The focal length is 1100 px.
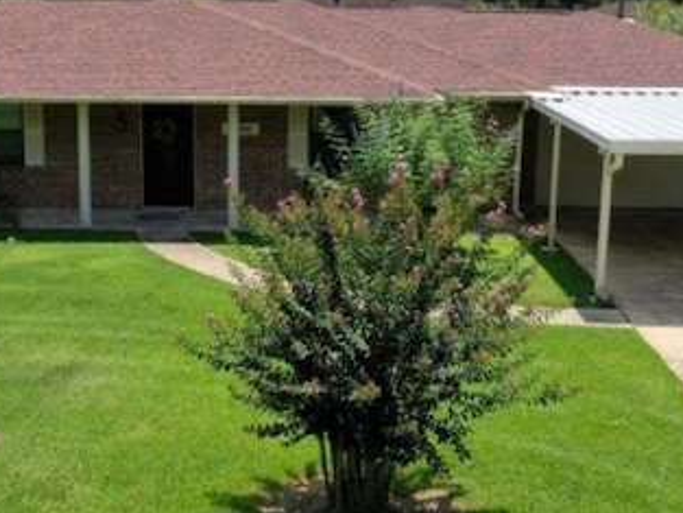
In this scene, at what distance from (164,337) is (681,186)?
12.8 m

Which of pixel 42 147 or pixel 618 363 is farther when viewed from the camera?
pixel 42 147

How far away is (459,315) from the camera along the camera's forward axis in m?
7.16

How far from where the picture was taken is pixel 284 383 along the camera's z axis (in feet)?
23.2

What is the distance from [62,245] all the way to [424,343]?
35.8 feet

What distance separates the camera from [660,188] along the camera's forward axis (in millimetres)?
21442

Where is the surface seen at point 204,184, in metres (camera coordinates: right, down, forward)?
(-2.43, -1.27, 19.25)

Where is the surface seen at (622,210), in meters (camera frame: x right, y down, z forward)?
(5.33, -0.87, 21.11)

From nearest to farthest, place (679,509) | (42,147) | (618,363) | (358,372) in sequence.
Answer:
(358,372), (679,509), (618,363), (42,147)

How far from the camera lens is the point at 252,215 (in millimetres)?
7139

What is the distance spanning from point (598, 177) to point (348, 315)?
15.3 meters

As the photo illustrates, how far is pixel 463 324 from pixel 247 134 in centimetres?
1232

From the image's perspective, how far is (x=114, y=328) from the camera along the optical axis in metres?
12.4

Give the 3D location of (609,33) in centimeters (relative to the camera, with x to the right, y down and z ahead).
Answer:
(587, -488, 2430)

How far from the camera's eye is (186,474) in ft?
27.7

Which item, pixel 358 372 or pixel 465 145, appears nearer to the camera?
pixel 358 372

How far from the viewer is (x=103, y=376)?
10673 mm

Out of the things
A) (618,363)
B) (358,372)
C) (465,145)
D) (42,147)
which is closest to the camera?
(358,372)

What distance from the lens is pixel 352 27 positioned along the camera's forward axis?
23784 mm

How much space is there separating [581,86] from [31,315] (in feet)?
38.3

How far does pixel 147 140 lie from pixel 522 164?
703cm

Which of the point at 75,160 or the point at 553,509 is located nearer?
the point at 553,509

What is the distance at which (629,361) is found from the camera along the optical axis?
1178 centimetres
